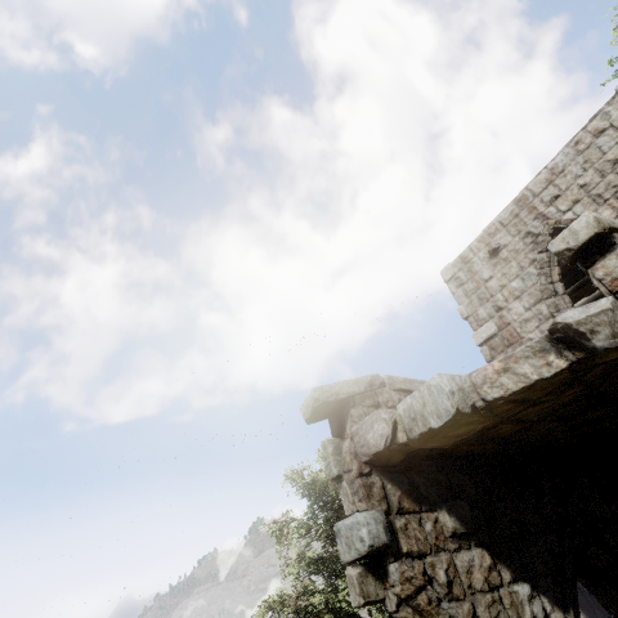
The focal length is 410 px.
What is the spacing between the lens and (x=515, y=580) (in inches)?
190

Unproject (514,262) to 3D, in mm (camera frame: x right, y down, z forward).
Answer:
(4874, -1137, 9796)

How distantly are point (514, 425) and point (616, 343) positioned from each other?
5.70 feet

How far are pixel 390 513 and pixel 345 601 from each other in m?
8.08

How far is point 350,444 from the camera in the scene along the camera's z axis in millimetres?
4972

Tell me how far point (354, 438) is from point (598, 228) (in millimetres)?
3292

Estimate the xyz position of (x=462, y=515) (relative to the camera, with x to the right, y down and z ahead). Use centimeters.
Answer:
(178, 238, 494)

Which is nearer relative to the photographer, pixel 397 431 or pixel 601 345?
pixel 601 345

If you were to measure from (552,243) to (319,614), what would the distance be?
11358 millimetres

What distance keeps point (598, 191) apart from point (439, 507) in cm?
725

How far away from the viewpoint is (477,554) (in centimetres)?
480

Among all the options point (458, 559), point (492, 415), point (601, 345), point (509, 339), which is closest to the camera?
point (601, 345)

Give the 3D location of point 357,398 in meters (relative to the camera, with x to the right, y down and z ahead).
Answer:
(0.62, 1.14, 5.42)

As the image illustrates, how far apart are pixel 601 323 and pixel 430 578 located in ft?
9.88

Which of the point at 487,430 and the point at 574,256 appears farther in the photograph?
the point at 487,430

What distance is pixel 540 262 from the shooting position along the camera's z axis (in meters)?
9.16

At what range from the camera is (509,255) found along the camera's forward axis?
9934 millimetres

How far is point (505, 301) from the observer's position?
9.91 metres

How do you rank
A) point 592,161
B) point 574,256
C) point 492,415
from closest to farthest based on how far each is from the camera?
point 574,256 < point 492,415 < point 592,161

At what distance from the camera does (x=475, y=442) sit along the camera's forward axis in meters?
5.11

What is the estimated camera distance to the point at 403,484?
4926 mm

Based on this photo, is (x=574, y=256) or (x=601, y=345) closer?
(x=601, y=345)

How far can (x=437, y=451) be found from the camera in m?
5.06
